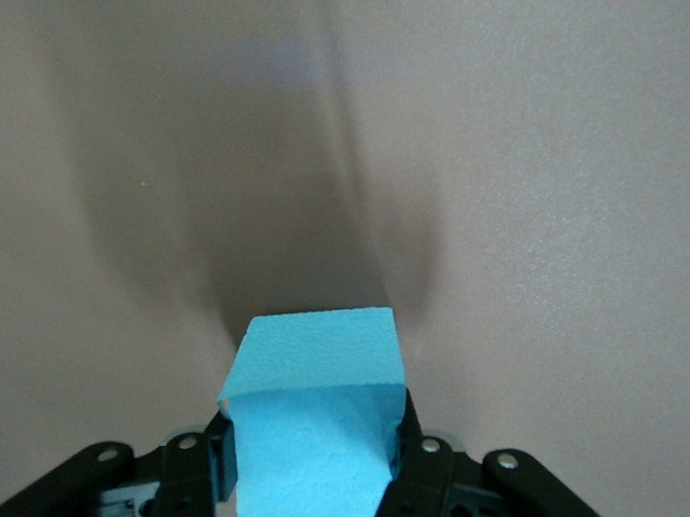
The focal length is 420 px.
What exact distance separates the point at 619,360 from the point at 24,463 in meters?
0.32

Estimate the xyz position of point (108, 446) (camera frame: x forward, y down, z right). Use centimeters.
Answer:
(10.9, 4.8, -6.3)

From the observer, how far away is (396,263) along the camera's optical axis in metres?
0.17

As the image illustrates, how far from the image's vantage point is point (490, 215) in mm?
154

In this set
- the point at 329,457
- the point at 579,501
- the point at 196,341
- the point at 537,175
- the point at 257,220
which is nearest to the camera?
the point at 579,501

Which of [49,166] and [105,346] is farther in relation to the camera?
[105,346]

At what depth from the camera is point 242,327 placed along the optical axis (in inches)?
7.37

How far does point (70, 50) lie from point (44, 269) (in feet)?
0.33

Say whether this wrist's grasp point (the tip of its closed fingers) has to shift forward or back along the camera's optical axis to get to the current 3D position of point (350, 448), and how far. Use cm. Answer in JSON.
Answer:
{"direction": "back", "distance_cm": 3.8}

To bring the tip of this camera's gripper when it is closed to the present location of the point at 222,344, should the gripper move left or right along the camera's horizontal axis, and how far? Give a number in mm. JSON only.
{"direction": "left", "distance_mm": 48}

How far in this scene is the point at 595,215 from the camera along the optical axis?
149 millimetres

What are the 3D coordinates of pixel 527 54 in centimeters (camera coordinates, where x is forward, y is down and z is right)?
(13.5, -6.8, 5.8)

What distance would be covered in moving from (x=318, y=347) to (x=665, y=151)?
13.4 cm

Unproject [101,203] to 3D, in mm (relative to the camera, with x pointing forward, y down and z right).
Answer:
(178, -26, -106)

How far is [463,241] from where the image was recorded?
159mm

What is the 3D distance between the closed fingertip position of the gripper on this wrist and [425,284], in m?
0.07

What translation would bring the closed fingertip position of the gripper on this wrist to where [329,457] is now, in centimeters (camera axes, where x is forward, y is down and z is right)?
(-3.8, -0.3, 0.5)

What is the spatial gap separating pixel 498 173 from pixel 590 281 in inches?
2.15

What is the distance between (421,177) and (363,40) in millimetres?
51

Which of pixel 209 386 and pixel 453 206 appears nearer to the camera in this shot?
pixel 453 206

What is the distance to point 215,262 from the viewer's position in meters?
0.18

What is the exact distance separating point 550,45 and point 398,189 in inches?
2.63

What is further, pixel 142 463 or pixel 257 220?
pixel 257 220

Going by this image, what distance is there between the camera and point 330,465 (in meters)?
0.13

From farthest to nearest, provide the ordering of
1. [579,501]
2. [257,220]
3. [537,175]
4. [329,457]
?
[257,220], [537,175], [329,457], [579,501]

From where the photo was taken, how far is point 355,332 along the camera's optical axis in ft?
0.50

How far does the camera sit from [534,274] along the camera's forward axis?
159 millimetres
